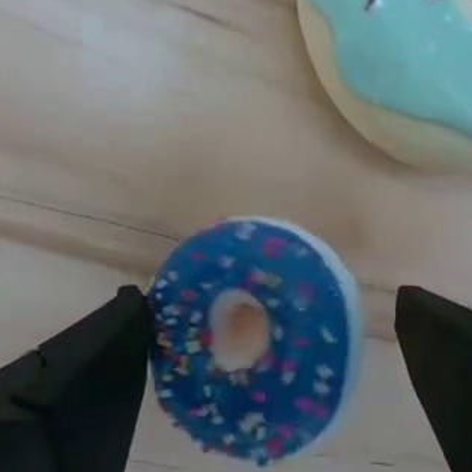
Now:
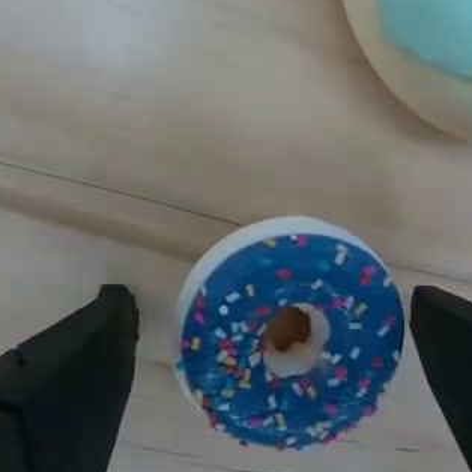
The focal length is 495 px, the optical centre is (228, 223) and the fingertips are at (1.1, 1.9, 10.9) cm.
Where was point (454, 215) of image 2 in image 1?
[420, 237]
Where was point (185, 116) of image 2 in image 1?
[171, 153]
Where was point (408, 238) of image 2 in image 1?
[377, 259]
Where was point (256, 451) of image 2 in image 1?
[218, 457]
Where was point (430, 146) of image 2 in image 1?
[394, 175]
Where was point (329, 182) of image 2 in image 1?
[303, 209]
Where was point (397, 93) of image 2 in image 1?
[359, 130]
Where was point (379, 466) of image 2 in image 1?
out of view
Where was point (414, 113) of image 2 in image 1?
[375, 147]
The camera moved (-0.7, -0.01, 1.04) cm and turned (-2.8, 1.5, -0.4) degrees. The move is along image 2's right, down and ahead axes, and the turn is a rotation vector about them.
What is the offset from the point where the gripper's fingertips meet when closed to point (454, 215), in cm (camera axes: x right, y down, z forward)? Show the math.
In image 1: (420, 237)
Lens distortion: small
Corrected for the turn = (420, 237) rotated by (2.8, -1.5, 0.4) degrees = (405, 214)
Disparity in x = 405 - 454 = -49 px
Pixels from centre = 405 - 228 = 177 px
Depth = (focal length · move right - pixels from centre · move ahead) / disparity = (495 · (-0.7) - 177 · 1.04) / (-49) = (-346.5 - 184.08) / (-49) = -530.58 / (-49) = 10.8 cm
Right of the camera = (x - centre x) · depth / focal length = (454 - 228) · 10.8 / 495 = 4.9 cm
Down from the camera = (y - centre y) · depth / focal length = (215 - 223) · 10.8 / 495 = -0.2 cm
Offset = (right, down, depth) - fingertips = (4.9, -0.2, 10.8) - (1.1, 1.9, 10.9) = (3.8, -2.1, -0.1) cm
Between the fingers? no
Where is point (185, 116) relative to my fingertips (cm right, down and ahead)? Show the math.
In image 1: (171, 153)
Lens distortion: small
Corrected for the turn = (171, 153) rotated by (2.8, -1.5, 0.4) degrees = (158, 127)
Disparity in x = 158 - 185 = -27 px
Pixels from centre = 158 - 228 = -70 px
Depth = (focal length · move right - pixels from centre · move ahead) / disparity = (495 · (-0.7) - (-70) · 1.04) / (-27) = (-346.5 - (-72.8)) / (-27) = -273.7 / (-27) = 10.1 cm
Right of the camera = (x - centre x) · depth / focal length = (185 - 228) · 10.1 / 495 = -0.9 cm
Down from the camera = (y - centre y) · depth / focal length = (116 - 223) · 10.1 / 495 = -2.2 cm
Offset = (right, down, depth) - fingertips = (-0.9, -2.2, 10.1) - (1.1, 1.9, 10.9) = (-2.0, -4.1, -0.8) cm
Between the fingers? no
